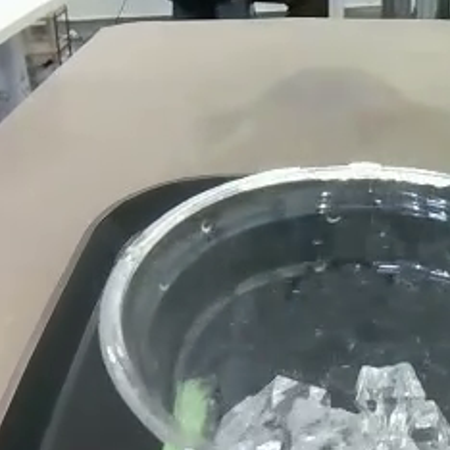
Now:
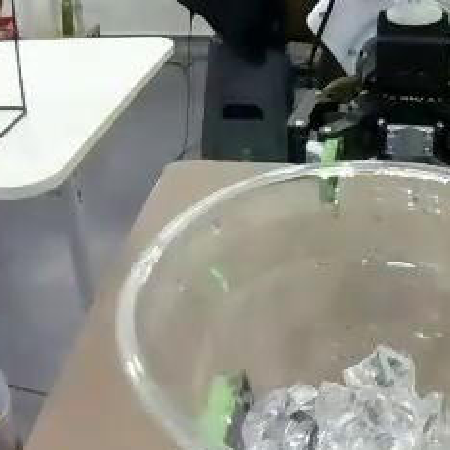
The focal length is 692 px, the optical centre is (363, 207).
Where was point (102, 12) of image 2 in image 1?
out of view
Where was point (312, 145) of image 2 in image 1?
out of view
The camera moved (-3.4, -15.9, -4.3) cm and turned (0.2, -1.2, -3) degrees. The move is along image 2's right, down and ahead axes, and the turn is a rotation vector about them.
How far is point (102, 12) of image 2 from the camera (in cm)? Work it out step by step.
Match in image 1: out of view, so can't triangulate
Estimated depth ~ 361.5 cm
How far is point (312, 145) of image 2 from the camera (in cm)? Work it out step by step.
Match in image 1: out of view, so can't triangulate
Estimated depth ~ 40.6 cm
